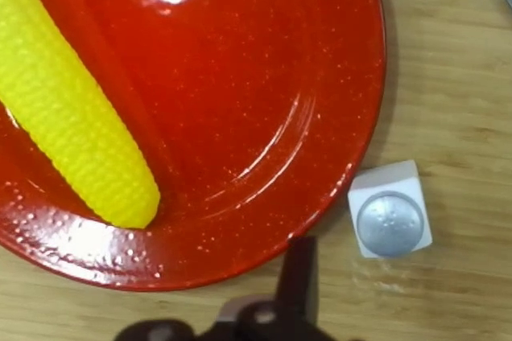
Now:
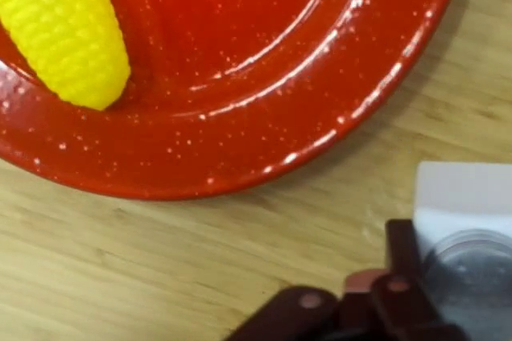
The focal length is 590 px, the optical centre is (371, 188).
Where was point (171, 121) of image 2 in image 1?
[196, 226]
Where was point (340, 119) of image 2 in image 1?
[321, 199]
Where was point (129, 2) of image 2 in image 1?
[150, 145]
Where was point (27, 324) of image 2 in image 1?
out of view
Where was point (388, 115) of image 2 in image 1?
hidden
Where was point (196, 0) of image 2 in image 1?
[199, 134]
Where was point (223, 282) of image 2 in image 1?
out of view
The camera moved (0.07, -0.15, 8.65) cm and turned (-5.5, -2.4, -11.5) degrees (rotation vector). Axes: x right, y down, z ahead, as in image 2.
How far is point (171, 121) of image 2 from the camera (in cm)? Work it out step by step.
Match in image 1: (196, 226)
Lens distortion: small
Without the rotation = (196, 226) rotated by (5.5, 2.4, 11.5) degrees = (224, 137)
Shift in x = 224 - 171 = 53 px
Pixels from centre = 224 - 371 = -147 px
Depth = (focal length * move right - pixels from centre * move ahead) / shift = (590 * 0.07 - (-147) * 8.65) / 53 = (41.3 - (-1271.55)) / 53 = 1312.85 / 53 = 24.8 cm
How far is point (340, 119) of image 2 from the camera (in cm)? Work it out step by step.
Match in image 1: (321, 199)
Lens distortion: small
Without the rotation = (321, 199) rotated by (5.5, 2.4, 11.5) degrees = (350, 135)
Shift in y = 135 - 119 = 16 px
Pixels from centre = 135 - 188 = -53 px
Depth = (focal length * move down - pixels from centre * move ahead) / shift = (590 * (-0.15) - (-53) * 8.65) / 16 = (-88.5 - (-458.45)) / 16 = 369.95 / 16 = 23.1 cm
